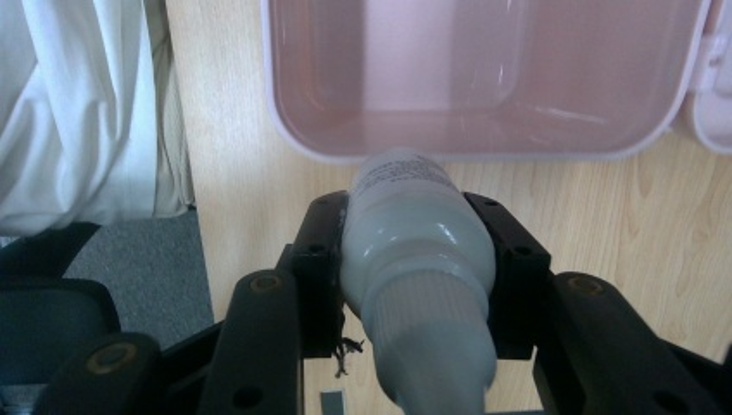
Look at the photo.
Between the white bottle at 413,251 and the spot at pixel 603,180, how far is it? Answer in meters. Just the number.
0.287
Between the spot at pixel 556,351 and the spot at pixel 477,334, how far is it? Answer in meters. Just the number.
0.021
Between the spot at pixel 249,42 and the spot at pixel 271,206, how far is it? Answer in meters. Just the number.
0.113
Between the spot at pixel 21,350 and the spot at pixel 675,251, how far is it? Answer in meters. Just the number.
0.538
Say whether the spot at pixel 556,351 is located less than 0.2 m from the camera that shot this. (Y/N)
Y.
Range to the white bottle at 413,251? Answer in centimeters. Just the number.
6.9
